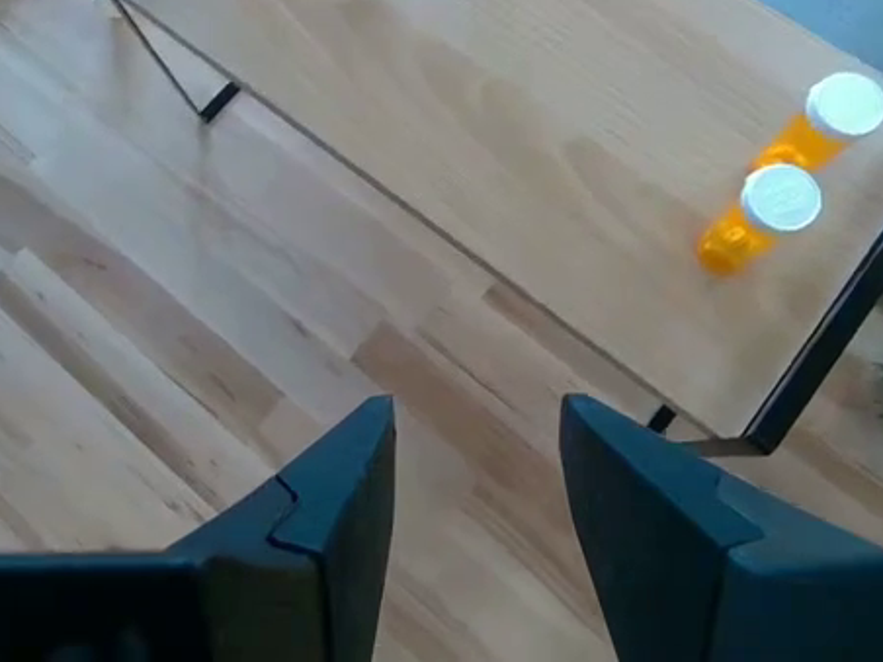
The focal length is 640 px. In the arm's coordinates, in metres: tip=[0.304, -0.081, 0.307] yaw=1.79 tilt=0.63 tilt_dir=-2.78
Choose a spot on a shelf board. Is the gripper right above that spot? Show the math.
Shelf board: pixel (573, 174)
Where the gripper would land: (493, 466)
Gap right in the image ≈ 0.042 m
Gap up in the image ≈ 0.132 m
Image right, in the arm's axes = (cos(yaw), sin(yaw)) = (cos(1.79), sin(1.79)) = (-0.217, 0.976)
Image up, in the arm's axes = (-sin(yaw), cos(yaw)) = (-0.976, -0.217)
Move = gap right × image right + gap up × image up = 0.042 × (-0.217, 0.976) + 0.132 × (-0.976, -0.217) = (-0.138, 0.012) m
Target = tip + move = (0.304, -0.081) + (-0.138, 0.012) = (0.166, -0.069) m
Distance to move = √((-0.138)² + 0.012²) = 0.139 m
Lined up (within 0.02 m)? 0.139 ≥ 0.02, so no
